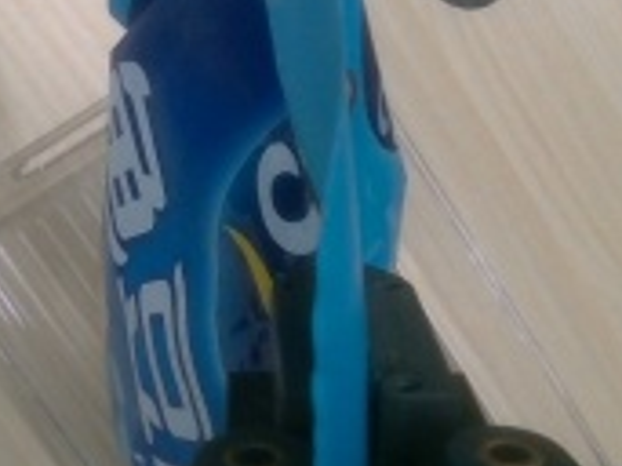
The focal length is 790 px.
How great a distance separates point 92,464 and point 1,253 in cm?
9.8

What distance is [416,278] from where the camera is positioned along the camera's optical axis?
370 mm

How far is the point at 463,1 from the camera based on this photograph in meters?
0.382

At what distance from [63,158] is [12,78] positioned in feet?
0.130

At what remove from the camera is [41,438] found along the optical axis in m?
0.326

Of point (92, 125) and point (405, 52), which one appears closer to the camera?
point (92, 125)

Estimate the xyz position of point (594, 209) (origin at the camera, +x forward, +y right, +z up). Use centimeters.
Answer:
(39.4, 13.7, 1.1)

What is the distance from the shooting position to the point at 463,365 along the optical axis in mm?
373

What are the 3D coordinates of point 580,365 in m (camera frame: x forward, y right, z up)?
(0.387, 0.129, -0.065)

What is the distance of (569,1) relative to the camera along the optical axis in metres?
0.396

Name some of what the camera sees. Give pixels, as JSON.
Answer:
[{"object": "thin blue seal", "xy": [332, 329]}]

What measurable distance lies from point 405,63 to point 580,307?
144 mm

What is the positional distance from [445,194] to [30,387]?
205 millimetres

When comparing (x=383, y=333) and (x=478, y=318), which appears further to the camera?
(x=478, y=318)

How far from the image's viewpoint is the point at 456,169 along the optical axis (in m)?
0.377

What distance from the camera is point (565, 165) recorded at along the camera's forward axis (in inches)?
15.40

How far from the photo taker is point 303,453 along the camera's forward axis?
0.073m

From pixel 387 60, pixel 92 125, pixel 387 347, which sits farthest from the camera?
pixel 387 60
